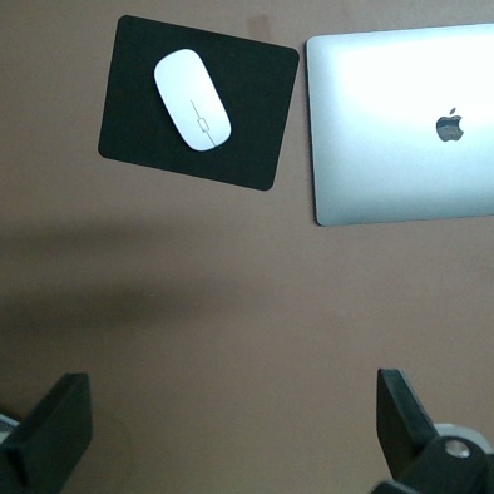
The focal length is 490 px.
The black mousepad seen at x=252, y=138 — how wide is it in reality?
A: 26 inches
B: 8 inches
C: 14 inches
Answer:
B
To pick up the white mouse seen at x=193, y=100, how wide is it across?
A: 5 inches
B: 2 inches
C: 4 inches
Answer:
B
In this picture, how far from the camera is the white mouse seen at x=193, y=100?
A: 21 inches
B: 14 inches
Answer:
A
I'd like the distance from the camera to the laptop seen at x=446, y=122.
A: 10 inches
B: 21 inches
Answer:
B
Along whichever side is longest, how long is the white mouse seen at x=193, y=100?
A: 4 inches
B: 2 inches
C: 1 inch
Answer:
A
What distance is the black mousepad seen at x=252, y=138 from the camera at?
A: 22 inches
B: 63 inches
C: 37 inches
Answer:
A
